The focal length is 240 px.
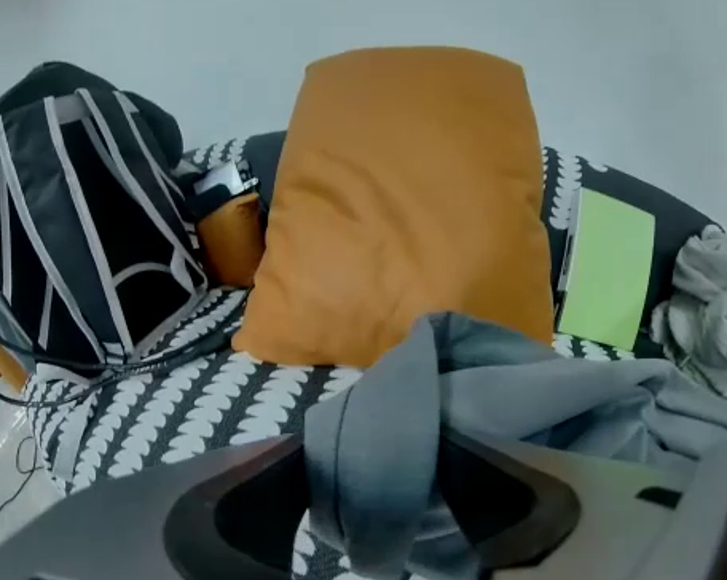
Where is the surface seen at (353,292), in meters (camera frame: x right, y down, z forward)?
(-0.010, 0.002, 0.233)

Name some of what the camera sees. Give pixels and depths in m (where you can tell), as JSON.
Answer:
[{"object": "grey cloth", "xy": [530, 394]}, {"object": "orange cushion", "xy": [410, 203], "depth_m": 0.223}, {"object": "black backpack", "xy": [83, 219]}, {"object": "green sheet", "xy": [606, 266]}]

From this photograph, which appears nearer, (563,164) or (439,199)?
(439,199)

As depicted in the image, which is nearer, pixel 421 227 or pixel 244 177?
pixel 421 227

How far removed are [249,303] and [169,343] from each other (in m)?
0.117

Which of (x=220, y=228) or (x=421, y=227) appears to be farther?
(x=220, y=228)

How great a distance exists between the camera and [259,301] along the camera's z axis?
260 mm

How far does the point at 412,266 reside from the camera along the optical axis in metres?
0.220

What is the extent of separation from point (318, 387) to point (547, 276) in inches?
10.47

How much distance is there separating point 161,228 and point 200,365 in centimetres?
17.5

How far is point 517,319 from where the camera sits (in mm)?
214

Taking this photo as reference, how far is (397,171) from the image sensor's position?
0.229 m

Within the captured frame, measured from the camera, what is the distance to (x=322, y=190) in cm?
25.3

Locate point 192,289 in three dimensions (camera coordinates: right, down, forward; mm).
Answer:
(-250, -5, 311)

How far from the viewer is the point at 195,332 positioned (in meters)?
0.268

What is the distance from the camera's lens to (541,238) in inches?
8.46

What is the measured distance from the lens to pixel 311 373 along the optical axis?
238 mm

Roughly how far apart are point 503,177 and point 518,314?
13.9cm
